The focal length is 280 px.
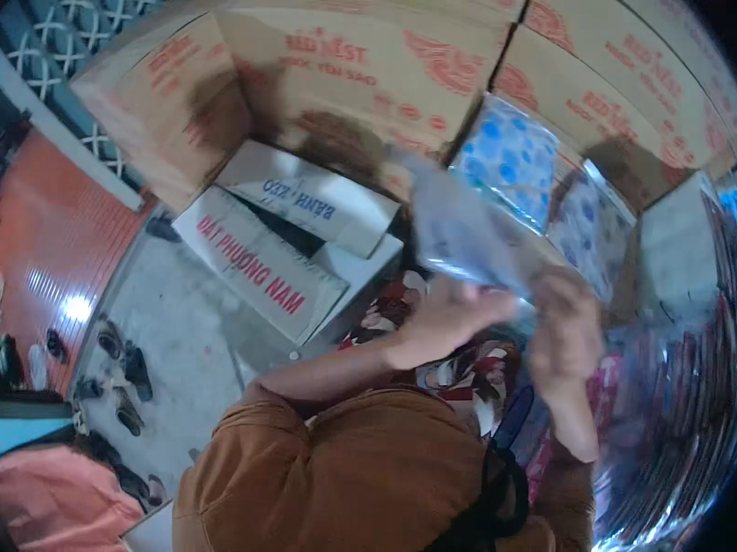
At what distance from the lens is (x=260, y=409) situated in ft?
0.723

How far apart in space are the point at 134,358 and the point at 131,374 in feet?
0.263

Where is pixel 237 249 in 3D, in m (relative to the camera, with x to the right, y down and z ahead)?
(-0.310, -0.063, 0.622)

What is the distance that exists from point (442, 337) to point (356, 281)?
1.345ft

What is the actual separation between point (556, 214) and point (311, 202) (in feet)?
1.813

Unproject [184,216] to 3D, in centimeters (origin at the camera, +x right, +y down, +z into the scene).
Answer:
(-48.3, -15.8, 62.0)

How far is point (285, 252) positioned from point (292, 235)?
0.047 metres

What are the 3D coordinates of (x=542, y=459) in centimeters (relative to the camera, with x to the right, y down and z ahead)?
(24.5, 25.0, 27.3)

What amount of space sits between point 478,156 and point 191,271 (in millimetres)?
1154

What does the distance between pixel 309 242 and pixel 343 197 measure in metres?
0.140

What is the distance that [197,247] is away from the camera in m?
0.603

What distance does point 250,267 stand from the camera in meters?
0.610

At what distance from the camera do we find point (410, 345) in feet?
0.749

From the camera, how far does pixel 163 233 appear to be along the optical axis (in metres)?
1.089

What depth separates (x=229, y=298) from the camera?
1024 millimetres

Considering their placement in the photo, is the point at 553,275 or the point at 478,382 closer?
the point at 553,275

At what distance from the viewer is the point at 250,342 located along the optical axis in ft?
3.198

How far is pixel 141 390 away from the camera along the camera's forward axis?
2.790 feet

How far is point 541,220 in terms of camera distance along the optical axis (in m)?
0.443
